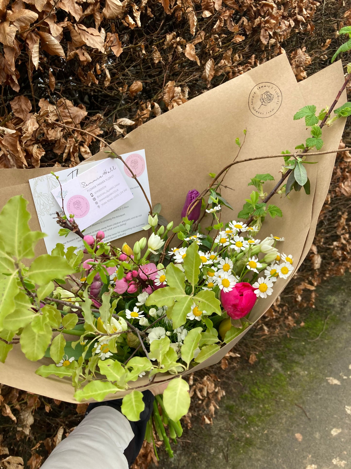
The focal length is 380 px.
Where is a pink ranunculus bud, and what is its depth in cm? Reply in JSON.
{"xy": [238, 300], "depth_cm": 37.2}
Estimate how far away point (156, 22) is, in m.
0.59
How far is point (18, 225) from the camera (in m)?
0.27
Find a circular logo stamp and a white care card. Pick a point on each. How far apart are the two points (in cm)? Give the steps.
Circular logo stamp: at (265, 99), depth: about 47.9 cm
White care card: at (108, 222), depth: about 50.3 cm
Gap in the image plane: about 25.4 cm
Depth gap = 50.3 - 47.9 = 2.4 cm
Total distance = sqrt(gap in the image plane^2 + depth gap^2) = sqrt(25.4^2 + 2.4^2) = 25.5 cm
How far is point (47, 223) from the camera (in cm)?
47.6
